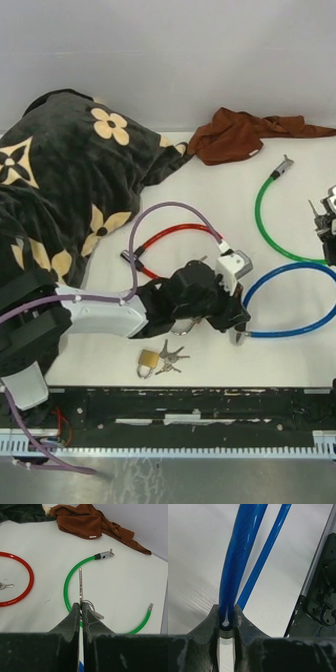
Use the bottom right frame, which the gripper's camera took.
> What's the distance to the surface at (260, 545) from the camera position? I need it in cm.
I'd say 25.8 cm.
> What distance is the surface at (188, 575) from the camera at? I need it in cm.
Somewhere near 18.7 cm.
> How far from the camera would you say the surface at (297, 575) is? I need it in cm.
The camera is 29.1 cm from the surface at (297, 575).
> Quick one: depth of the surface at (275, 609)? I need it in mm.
Around 253 mm.
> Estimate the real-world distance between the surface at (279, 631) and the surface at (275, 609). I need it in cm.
Estimated: 3.6 cm.
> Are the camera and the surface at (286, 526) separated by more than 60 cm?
No
